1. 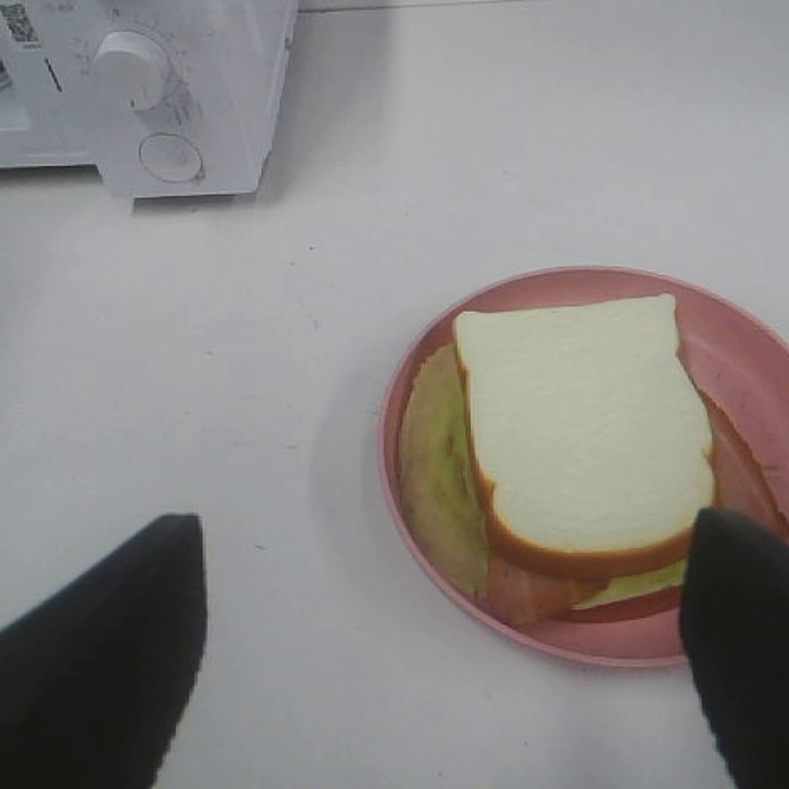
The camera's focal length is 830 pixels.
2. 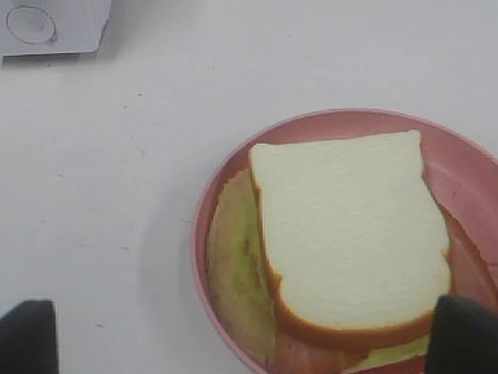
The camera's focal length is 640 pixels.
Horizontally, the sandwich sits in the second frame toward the right.
